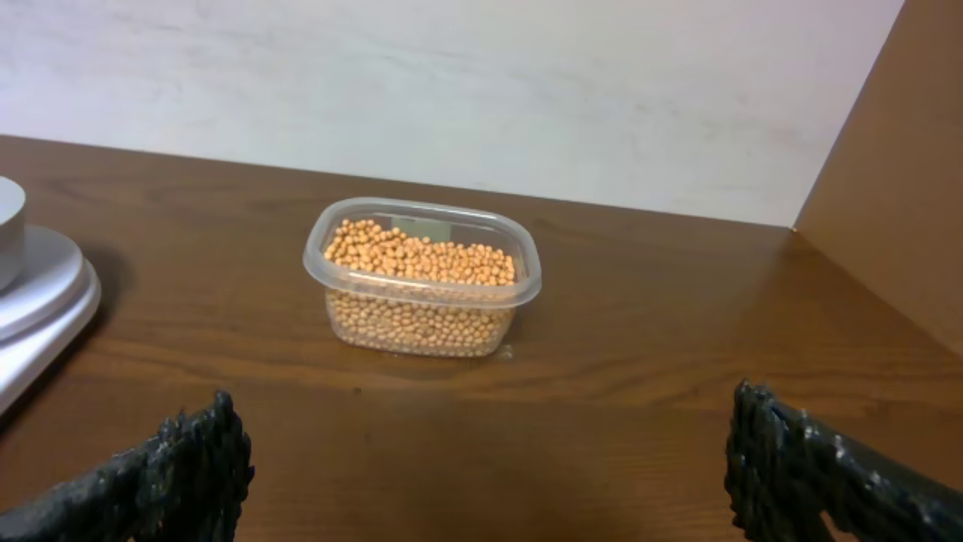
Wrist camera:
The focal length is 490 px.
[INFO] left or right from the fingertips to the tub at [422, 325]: Left
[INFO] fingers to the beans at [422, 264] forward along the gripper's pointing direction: 254 mm
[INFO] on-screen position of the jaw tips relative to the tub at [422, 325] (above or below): Below
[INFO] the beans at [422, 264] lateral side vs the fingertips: Left
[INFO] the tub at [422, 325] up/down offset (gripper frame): Down by 98 mm
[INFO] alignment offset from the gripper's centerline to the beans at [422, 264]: Left by 42 mm, then down by 74 mm
